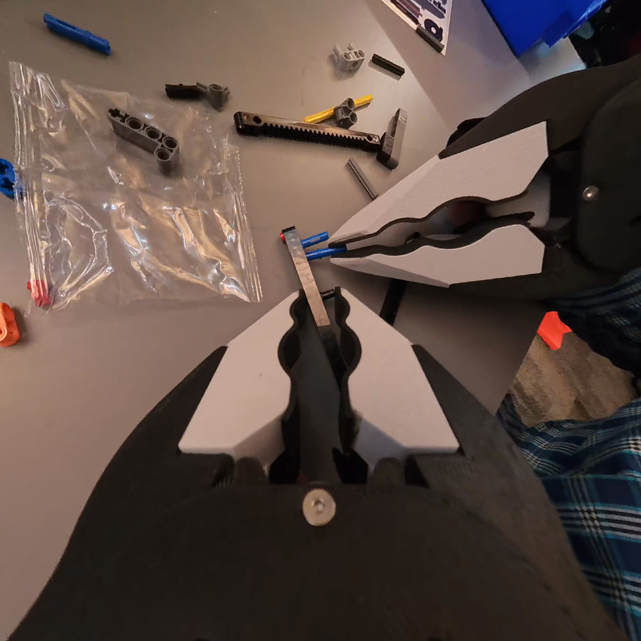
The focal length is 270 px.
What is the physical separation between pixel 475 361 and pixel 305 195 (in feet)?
0.563

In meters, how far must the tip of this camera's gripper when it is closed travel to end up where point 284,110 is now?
0.125

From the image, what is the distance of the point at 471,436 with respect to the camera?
0.214 feet

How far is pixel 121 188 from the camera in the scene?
126 millimetres

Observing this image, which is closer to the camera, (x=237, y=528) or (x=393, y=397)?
(x=237, y=528)

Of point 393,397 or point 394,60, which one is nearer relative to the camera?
point 393,397

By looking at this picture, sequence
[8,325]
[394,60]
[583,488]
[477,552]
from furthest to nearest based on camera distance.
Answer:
[394,60] > [583,488] > [8,325] > [477,552]

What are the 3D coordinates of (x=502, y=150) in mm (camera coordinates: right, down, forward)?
(77, -72, 114)

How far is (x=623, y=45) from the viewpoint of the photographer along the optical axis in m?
1.505

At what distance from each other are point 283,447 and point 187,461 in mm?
26

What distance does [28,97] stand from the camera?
0.385ft

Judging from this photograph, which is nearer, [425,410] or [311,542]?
[311,542]

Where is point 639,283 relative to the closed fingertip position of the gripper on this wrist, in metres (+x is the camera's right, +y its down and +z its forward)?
(0.221, -0.010, 0.035)

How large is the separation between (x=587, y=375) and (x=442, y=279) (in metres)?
2.129

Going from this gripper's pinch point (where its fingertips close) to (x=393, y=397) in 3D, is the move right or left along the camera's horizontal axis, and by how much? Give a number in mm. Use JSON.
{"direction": "right", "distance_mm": 20}

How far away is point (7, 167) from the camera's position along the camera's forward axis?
4.29 inches

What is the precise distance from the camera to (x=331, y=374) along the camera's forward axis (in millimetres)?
154

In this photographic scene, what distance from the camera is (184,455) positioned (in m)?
0.062

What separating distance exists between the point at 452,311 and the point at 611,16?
2669 millimetres

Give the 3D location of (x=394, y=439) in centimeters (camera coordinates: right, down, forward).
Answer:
(1.8, 2.9, 6.4)

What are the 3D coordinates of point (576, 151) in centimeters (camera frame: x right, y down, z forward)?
(10.5, -6.9, 11.0)

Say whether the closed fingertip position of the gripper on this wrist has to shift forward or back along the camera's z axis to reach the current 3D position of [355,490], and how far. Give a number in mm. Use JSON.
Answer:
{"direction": "back", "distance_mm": 100}

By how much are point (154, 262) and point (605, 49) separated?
9.229 ft

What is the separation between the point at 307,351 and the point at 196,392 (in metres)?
0.080

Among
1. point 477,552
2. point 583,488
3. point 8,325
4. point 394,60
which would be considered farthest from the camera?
point 394,60

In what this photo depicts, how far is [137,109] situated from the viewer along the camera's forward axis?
0.136 meters

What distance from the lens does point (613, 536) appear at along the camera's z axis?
0.361 feet
